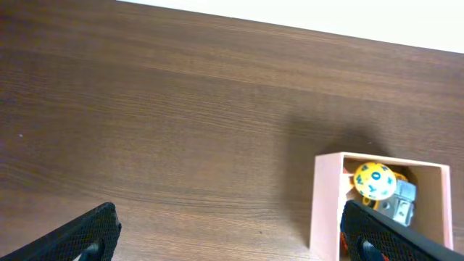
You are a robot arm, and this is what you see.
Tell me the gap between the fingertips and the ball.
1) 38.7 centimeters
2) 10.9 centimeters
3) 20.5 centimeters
1)
